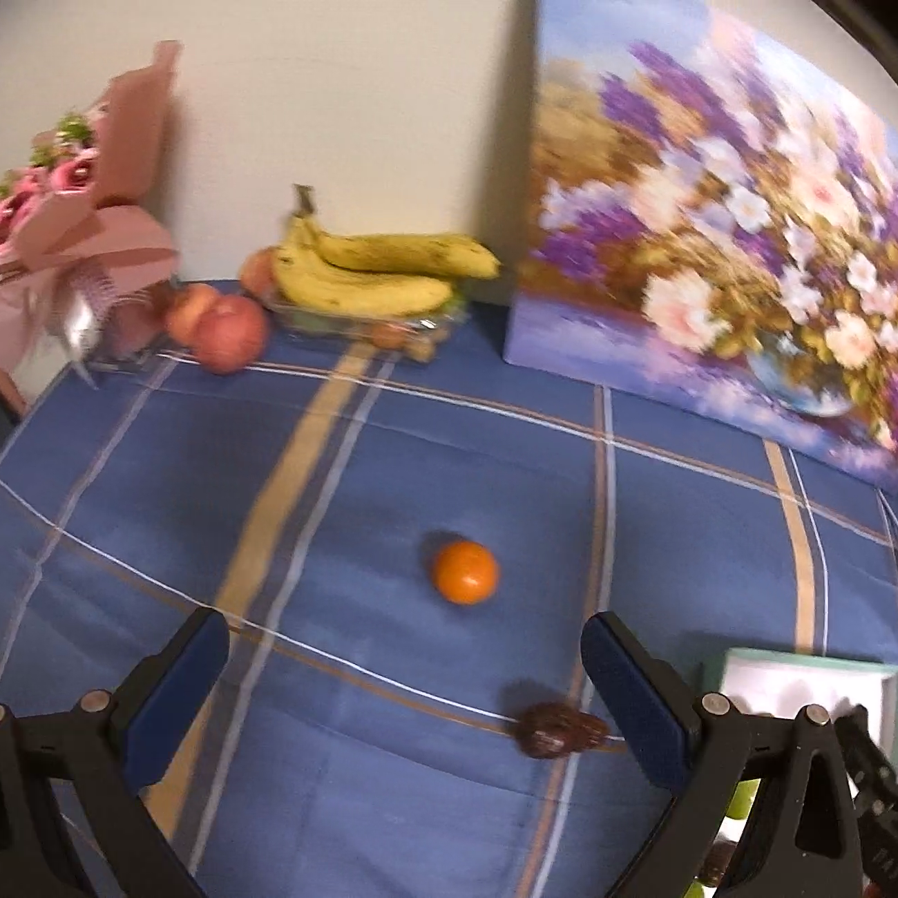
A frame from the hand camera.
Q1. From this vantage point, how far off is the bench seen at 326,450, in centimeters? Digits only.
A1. 31.8

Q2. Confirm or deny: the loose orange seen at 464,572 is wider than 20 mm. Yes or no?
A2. yes

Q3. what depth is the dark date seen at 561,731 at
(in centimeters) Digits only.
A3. 18.5

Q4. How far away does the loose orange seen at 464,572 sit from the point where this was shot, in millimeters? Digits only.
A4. 236

